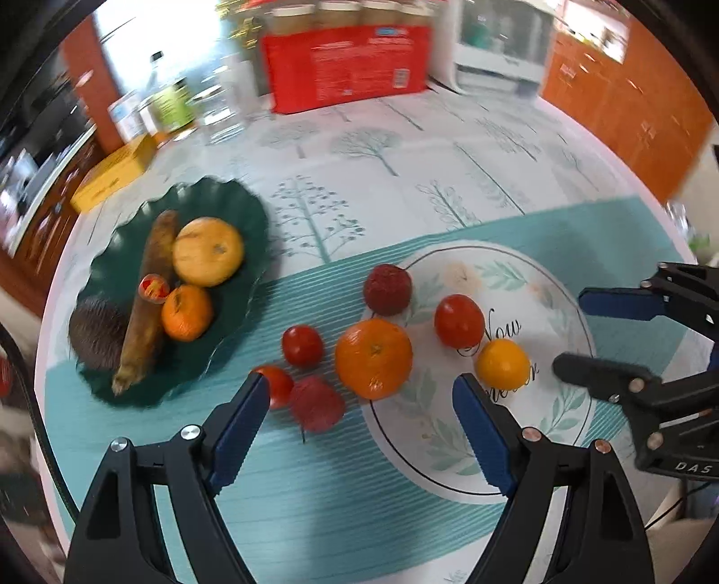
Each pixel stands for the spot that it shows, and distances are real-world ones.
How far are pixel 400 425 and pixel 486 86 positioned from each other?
610mm

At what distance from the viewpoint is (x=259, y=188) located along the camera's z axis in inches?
10.54

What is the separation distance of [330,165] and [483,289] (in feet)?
0.684

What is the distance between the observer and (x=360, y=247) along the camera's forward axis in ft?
0.729

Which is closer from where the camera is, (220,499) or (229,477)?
(229,477)

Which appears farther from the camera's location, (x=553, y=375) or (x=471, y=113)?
(x=471, y=113)

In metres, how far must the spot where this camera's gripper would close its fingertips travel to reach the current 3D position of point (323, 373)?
0.051

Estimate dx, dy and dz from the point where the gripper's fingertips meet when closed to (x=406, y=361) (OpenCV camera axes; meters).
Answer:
(0.027, -0.003, 0.020)

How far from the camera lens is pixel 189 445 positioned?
6.4 cm

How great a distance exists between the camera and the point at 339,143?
30.3 centimetres

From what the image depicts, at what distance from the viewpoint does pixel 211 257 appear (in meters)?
0.173

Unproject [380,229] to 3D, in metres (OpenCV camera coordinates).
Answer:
(0.019, -0.065, 0.231)

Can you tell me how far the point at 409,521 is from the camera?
5.06 inches

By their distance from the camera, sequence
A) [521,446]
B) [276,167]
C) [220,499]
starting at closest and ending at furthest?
[521,446] → [220,499] → [276,167]

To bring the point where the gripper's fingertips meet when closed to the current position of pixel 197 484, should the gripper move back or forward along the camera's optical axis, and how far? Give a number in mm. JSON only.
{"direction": "back", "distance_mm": 80}

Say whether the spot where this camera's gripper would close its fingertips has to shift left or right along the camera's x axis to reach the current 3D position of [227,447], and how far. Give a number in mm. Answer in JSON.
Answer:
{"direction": "left", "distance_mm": 40}

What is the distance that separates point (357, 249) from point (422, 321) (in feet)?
0.257

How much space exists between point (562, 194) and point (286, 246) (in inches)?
13.22

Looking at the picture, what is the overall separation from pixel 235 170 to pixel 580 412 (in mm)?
432

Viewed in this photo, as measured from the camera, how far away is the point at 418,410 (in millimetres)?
162

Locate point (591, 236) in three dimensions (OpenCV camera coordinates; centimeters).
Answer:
(27.0, -7.9, 22.8)

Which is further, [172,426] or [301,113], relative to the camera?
[301,113]

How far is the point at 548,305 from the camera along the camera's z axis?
191mm

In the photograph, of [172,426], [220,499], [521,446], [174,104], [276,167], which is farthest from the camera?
[174,104]

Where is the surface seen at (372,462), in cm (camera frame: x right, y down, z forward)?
(0.9, 9.6, 14.8)

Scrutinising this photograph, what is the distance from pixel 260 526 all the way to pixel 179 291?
0.168 metres

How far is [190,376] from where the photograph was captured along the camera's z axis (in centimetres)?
15.2
